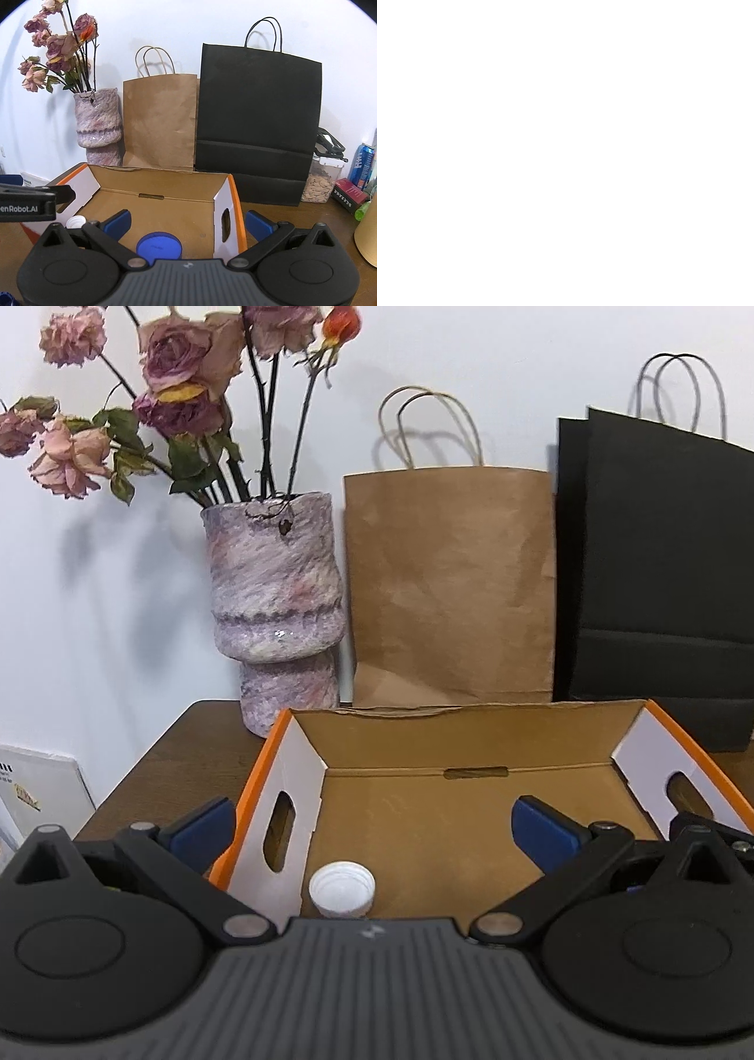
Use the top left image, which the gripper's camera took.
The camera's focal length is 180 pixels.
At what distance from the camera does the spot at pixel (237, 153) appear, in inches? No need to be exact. About 13 inches.
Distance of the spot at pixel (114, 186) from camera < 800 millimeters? Yes.
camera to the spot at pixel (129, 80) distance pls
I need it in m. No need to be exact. About 0.40 meters.
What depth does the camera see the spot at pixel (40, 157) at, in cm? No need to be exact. About 65 centimeters.
